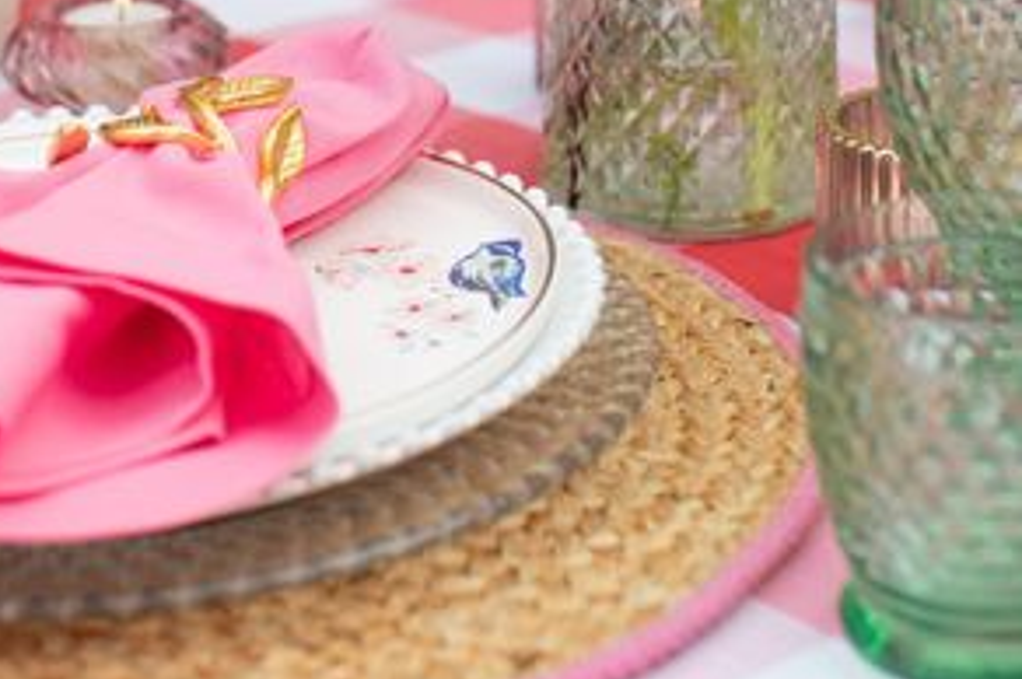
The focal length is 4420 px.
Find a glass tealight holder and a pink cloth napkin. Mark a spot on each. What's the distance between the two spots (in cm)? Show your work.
Glass tealight holder: pixel (113, 47), depth ≈ 153.5 cm
Pink cloth napkin: pixel (22, 334), depth ≈ 119.2 cm
Offset in the image plane ≈ 5.9 cm
Depth offset = 153.5 − 119.2 = 34.3 cm
Distance = √(offset in the image plane² + depth offset²) = √(5.9² + 34.3²) = 34.8 cm
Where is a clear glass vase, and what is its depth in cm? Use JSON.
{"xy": [687, 33], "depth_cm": 144.2}
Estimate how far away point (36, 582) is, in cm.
118.0
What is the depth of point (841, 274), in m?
1.140
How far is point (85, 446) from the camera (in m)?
1.181
